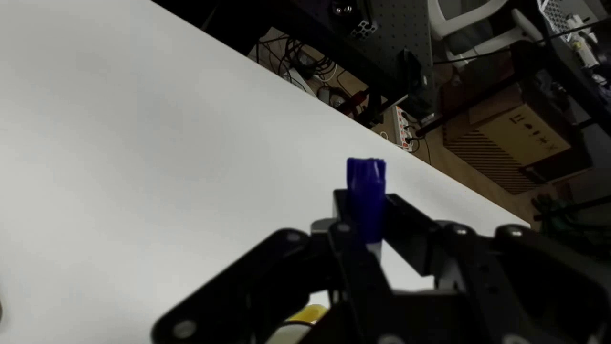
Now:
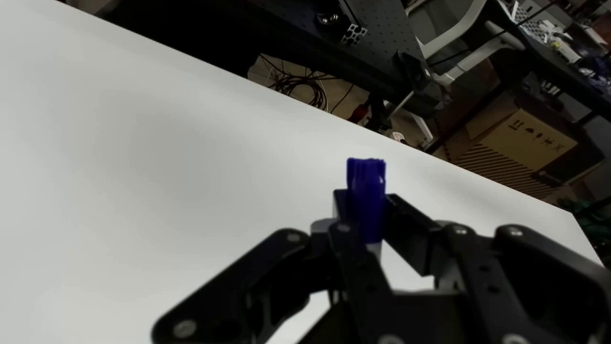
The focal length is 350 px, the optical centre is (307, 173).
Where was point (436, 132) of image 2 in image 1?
[440, 109]
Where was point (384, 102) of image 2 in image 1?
[381, 96]
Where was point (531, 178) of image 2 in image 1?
[518, 171]
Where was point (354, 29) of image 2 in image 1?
[364, 26]
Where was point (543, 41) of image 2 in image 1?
[566, 39]
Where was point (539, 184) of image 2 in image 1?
[524, 179]
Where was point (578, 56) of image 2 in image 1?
[596, 61]
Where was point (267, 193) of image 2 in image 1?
[253, 178]
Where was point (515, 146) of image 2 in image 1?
[511, 139]
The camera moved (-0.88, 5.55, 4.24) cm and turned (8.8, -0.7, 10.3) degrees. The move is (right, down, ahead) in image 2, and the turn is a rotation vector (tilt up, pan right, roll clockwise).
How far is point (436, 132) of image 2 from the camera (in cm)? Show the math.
Match in image 1: (440, 109)
Lens distortion: small
Without the rotation = (440, 109) rotated by (-8.8, 0.7, -10.3) degrees = (433, 140)
Disparity in y = 140 - 132 = 8 px, too small to triangulate
Depth by eye ~ 220.2 cm
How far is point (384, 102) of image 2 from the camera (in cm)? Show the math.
Match in image 1: (381, 96)
Lens distortion: small
Without the rotation = (381, 96) rotated by (-8.8, 0.7, -10.3) degrees = (374, 139)
Disparity in y = 139 - 102 = 37 px
Pixels from centre = 139 - 173 = -34 px
Depth = (focal length * move down - pixels from centre * move ahead) / disparity = (350 * 5.55 - (-34) * 4.24) / 37 = (1942.5 - (-144.16)) / 37 = 2086.66 / 37 = 56.4 cm
